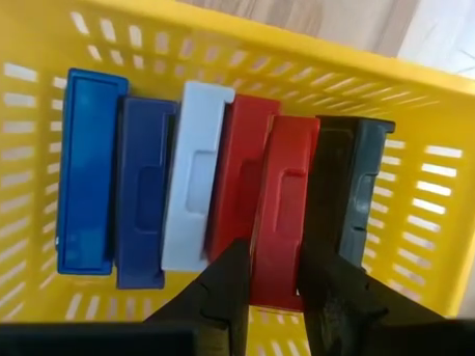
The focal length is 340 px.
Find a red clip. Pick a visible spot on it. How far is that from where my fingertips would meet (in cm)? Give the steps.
Where the fingertips would meet: pixel (274, 248), depth ≈ 11.0 cm
Red clip: pixel (294, 138), depth ≈ 9.4 cm
Forward = object depth - fingertip depth = 9.4 - 11.0 = -1.6 cm
Right of the fingertips ≈ 0.4 cm
Down from the fingertips ≈ -3.3 cm
Total distance = sqrt(forward^2 + right^2 + down^2) = sqrt((-1.6)^2 + 0.4^2 + (-3.3)^2) = 3.7 cm
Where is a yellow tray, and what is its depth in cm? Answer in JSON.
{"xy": [162, 42], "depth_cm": 9.4}
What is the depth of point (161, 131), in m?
0.101
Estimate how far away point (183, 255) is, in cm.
10.3
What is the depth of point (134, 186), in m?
0.102
